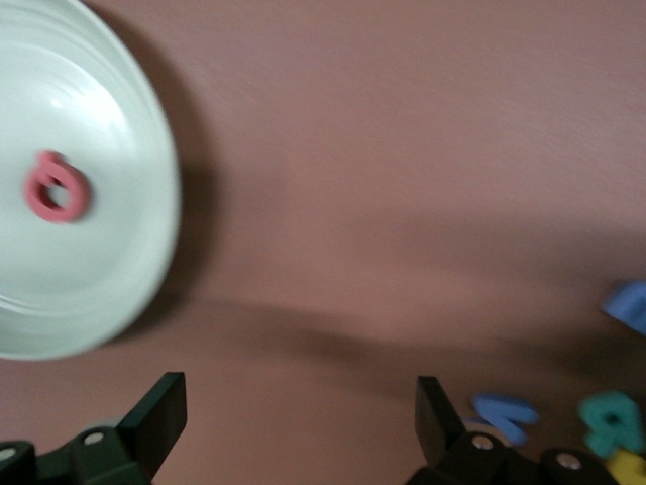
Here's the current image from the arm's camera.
Input: need to line the fingers up with the mint green plate near (79,278), which way, left or right?
A: right
B: left
Output: B
Input: what's the forward distance to the mint green plate near (79,278) from the fingertips along the approach axis
A: 6 cm
B: 31 cm
C: 14 cm
D: 67 cm
Output: A
